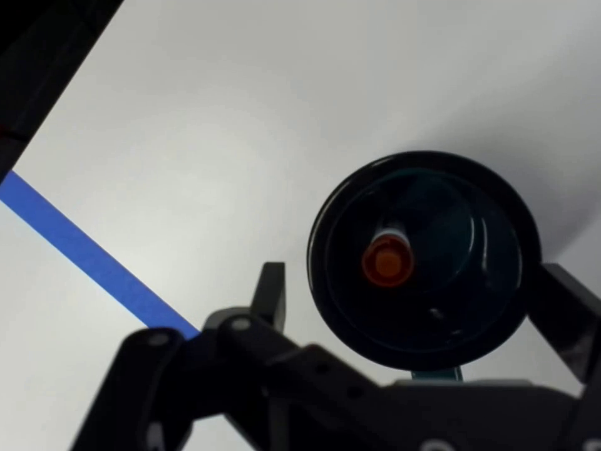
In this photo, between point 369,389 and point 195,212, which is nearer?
point 369,389

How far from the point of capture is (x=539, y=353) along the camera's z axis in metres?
0.297

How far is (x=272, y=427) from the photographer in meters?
0.098

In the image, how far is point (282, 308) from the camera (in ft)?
0.469

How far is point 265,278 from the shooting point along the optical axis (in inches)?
5.61

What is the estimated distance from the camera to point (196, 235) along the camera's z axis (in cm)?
31.9

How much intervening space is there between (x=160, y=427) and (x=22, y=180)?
0.304 metres

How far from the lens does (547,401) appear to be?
0.292 ft

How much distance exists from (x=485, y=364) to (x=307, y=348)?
248 millimetres

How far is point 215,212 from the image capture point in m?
0.314

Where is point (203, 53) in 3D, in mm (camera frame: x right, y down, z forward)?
(-62, -110, 298)

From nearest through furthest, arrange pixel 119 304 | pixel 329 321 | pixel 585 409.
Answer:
pixel 585 409 → pixel 329 321 → pixel 119 304

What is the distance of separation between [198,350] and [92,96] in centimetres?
25.7

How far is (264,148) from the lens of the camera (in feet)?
0.992

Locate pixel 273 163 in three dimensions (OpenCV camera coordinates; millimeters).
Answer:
(-17, -41, 303)

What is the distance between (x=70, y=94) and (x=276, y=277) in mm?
248

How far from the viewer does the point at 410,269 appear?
169 millimetres

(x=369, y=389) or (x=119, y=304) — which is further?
(x=119, y=304)

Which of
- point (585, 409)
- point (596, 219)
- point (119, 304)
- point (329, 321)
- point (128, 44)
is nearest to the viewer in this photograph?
point (585, 409)

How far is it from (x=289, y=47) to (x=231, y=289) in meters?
0.165

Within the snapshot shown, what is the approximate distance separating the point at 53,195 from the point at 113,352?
12.1 centimetres

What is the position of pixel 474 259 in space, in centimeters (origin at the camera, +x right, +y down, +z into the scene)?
(10.3, 2.0, 26.8)

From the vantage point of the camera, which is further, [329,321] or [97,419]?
[329,321]
